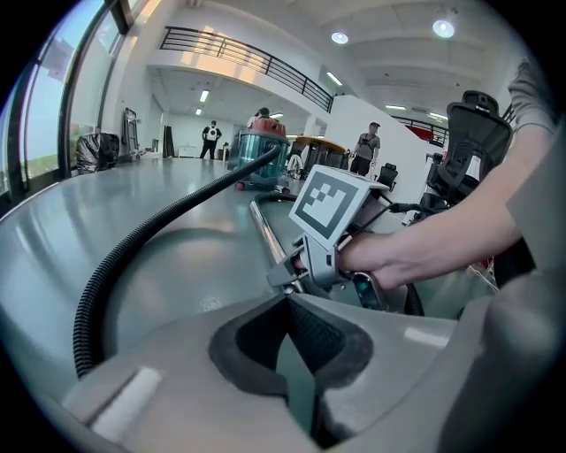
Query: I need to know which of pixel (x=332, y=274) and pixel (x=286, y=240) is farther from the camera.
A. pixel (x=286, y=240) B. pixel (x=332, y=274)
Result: A. pixel (x=286, y=240)
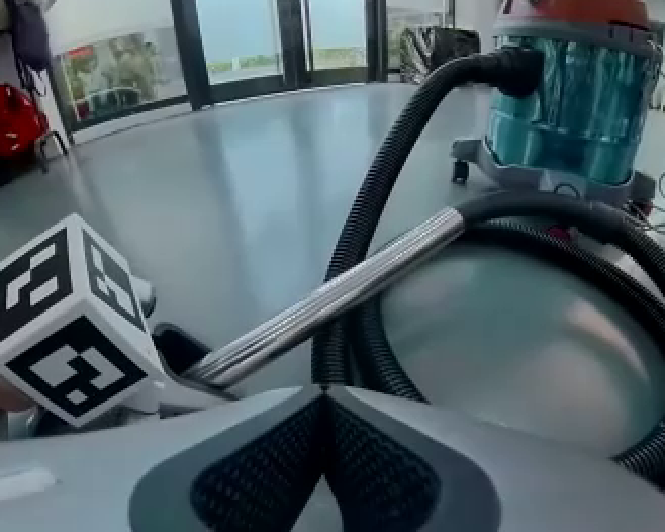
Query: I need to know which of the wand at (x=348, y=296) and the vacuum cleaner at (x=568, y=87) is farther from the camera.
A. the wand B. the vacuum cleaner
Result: B. the vacuum cleaner
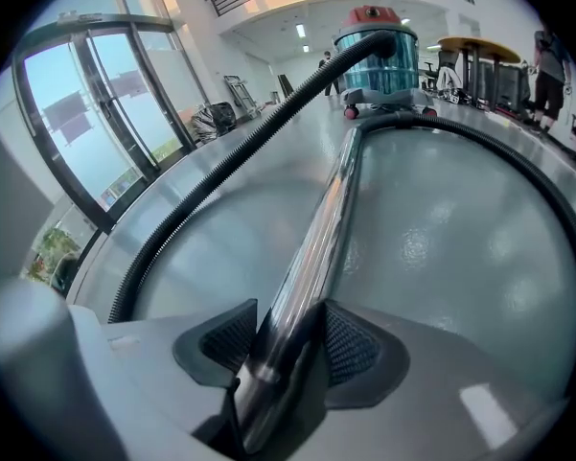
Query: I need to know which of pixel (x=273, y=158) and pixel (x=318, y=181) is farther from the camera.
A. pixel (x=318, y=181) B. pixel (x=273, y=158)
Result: B. pixel (x=273, y=158)
